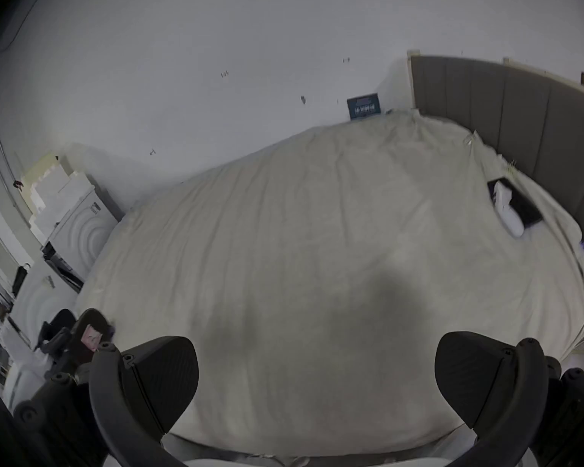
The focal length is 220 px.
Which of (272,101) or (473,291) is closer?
(473,291)

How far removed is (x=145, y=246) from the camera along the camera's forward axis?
0.769 metres

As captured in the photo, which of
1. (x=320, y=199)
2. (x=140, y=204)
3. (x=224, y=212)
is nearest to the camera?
(x=320, y=199)

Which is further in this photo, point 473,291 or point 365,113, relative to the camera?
point 365,113

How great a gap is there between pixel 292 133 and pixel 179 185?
0.731 metres

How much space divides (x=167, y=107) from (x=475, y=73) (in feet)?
4.643

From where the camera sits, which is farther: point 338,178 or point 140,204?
point 140,204

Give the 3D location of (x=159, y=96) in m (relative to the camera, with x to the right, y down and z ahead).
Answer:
(-0.773, -0.752, 0.912)

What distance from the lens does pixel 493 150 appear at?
401 millimetres

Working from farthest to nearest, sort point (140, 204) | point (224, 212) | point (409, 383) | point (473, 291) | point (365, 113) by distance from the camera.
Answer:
1. point (140, 204)
2. point (365, 113)
3. point (224, 212)
4. point (473, 291)
5. point (409, 383)

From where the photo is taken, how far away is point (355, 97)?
95.2 cm

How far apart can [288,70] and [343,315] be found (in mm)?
1090

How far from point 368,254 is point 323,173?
35.1 centimetres

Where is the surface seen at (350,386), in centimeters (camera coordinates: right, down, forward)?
(7.8, 22.6, 25.6)

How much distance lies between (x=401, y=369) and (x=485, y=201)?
1.316 feet

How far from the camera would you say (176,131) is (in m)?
1.068

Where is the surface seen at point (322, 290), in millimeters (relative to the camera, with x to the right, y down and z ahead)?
(55, 106, 386)

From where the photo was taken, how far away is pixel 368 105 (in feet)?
3.187

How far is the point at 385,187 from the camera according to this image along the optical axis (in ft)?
1.666

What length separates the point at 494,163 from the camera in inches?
15.14

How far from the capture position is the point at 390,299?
325mm

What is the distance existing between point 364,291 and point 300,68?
41.53 inches

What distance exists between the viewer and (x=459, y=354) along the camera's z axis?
2.35 inches
